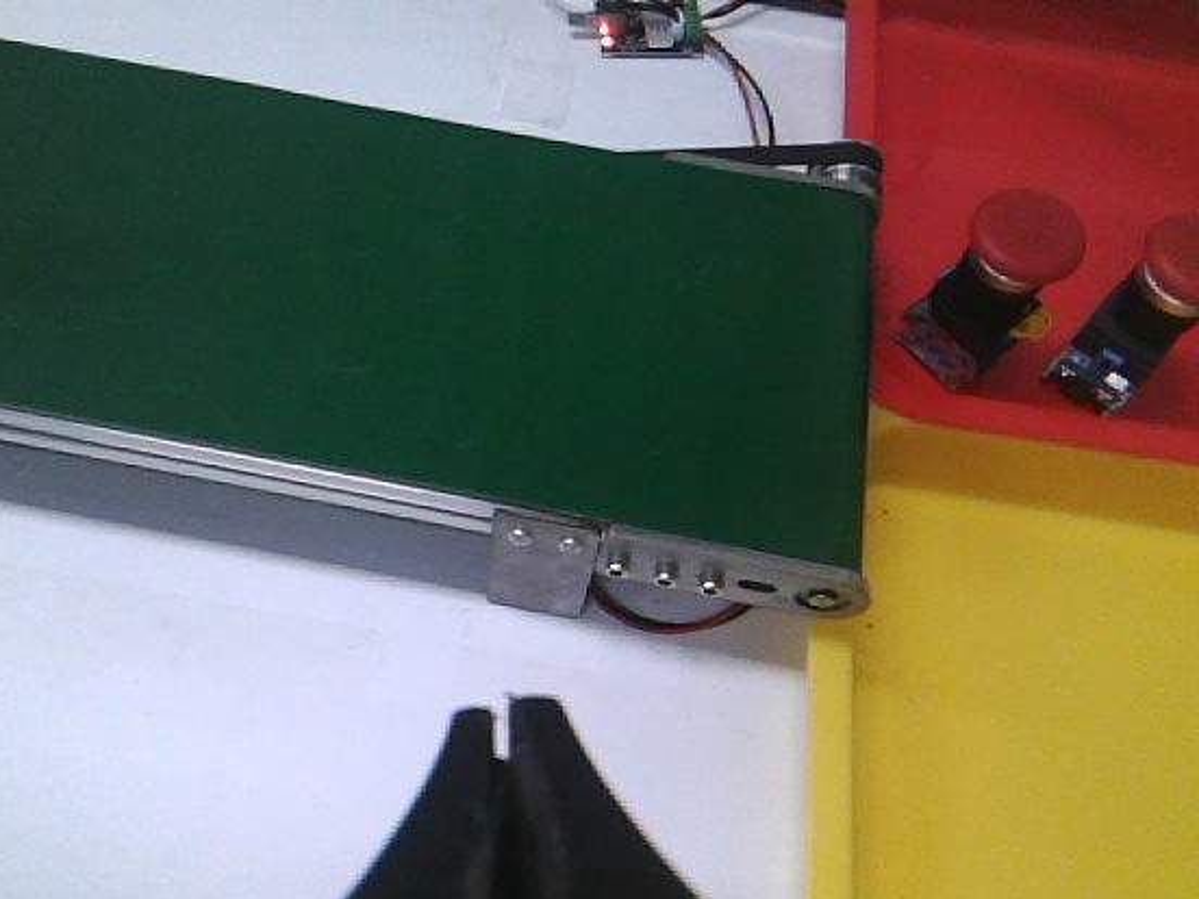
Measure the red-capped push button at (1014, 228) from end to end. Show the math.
Actual size ≈ 3.8 cm
Edge pixels: (976, 209), (1081, 262)
Size in pixels = √((1081 − 976)² + (262 − 209)²) = 118 px
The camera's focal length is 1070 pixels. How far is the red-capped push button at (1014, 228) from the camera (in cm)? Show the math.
Depth = focal length × actual size ÷ size in pixels = 1070 × 3.8 ÷ 118 = 34.5 cm
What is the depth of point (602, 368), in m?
0.343
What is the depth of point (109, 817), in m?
0.339
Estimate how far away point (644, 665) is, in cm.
37.1
